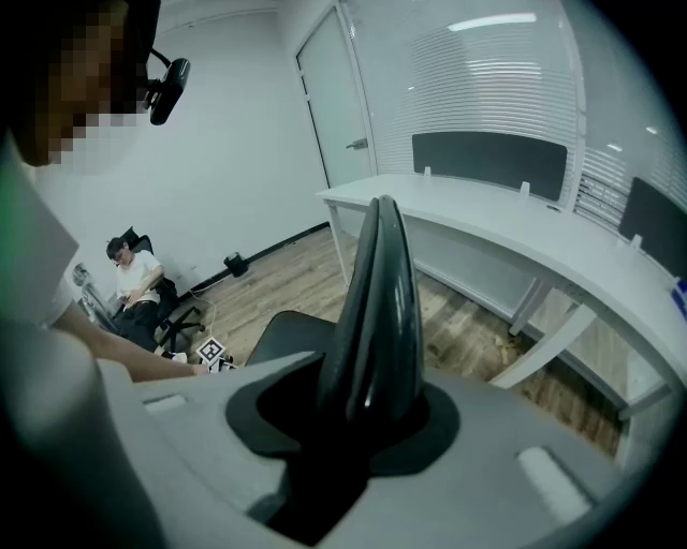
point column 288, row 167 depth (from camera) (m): 1.71
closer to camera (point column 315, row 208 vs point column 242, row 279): point column 242, row 279
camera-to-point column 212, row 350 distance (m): 0.34
